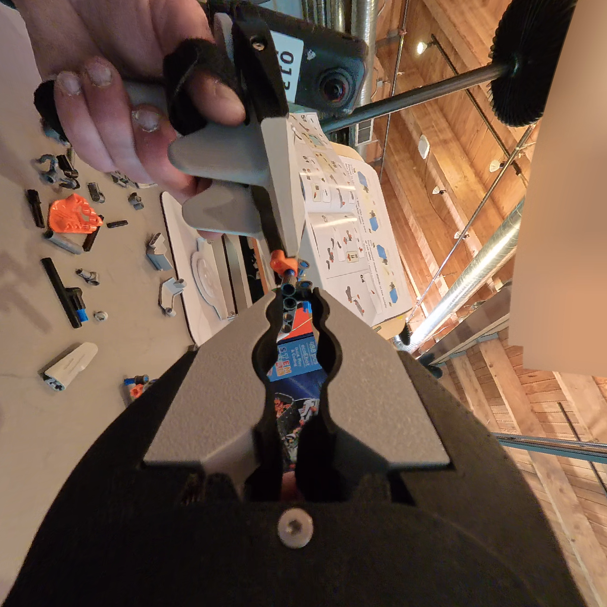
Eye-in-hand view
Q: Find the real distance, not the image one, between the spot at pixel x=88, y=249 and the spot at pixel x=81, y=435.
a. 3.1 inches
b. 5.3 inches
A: b. 5.3 inches
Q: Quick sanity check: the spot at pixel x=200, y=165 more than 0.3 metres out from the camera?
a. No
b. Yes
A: a. No
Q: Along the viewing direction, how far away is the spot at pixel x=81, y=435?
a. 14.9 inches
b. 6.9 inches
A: b. 6.9 inches
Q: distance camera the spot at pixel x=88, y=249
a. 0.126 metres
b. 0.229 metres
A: b. 0.229 metres
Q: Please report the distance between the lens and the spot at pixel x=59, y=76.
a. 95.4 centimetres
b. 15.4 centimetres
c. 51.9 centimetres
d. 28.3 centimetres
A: b. 15.4 centimetres
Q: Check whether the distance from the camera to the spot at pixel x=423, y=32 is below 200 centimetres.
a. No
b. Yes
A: a. No
